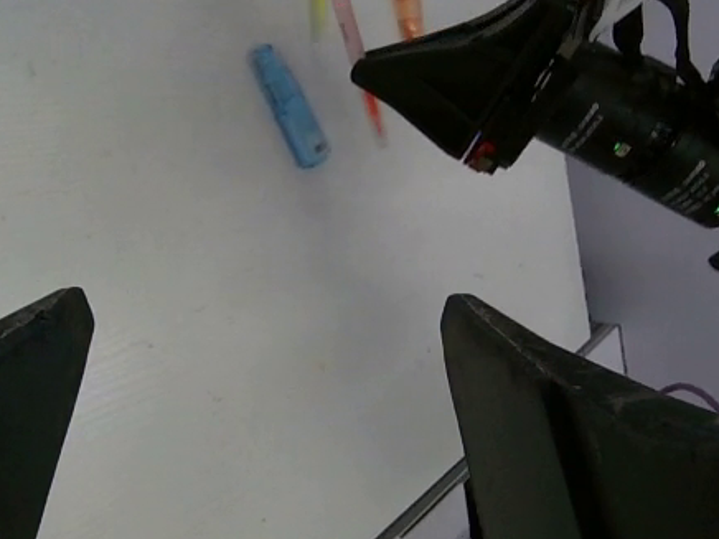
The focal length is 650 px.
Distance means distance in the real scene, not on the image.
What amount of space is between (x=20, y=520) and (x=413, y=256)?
43.7 cm

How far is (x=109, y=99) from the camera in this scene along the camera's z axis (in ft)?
1.052

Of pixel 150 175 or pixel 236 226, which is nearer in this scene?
pixel 150 175

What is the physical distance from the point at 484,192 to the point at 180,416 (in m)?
0.378

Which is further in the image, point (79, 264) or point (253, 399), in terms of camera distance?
point (253, 399)

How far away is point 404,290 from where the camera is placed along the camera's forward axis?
52.2 cm

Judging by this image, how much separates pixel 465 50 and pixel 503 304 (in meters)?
0.363

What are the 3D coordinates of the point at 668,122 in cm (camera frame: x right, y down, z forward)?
(14.4, -6.9, 31.7)

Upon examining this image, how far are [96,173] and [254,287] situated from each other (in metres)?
0.123

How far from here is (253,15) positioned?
0.399 metres

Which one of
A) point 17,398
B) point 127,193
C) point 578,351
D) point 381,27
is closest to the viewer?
point 17,398

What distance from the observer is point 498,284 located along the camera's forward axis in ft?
2.111

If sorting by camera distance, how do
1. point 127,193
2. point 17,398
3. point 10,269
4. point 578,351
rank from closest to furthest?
1. point 17,398
2. point 10,269
3. point 127,193
4. point 578,351

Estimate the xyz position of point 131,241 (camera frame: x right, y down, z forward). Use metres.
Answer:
(-0.121, -0.015, 0.331)

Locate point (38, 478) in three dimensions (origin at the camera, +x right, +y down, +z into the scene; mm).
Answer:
(-61, 40, 119)

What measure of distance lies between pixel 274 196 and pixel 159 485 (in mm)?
185

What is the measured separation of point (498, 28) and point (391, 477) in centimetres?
33.5

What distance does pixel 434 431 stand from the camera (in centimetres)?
55.3

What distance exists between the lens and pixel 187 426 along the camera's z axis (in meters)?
0.359

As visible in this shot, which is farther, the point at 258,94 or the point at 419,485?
the point at 419,485

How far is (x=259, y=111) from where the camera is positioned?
1.322ft

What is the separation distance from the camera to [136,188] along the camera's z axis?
33.4cm

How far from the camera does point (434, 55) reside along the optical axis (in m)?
0.334
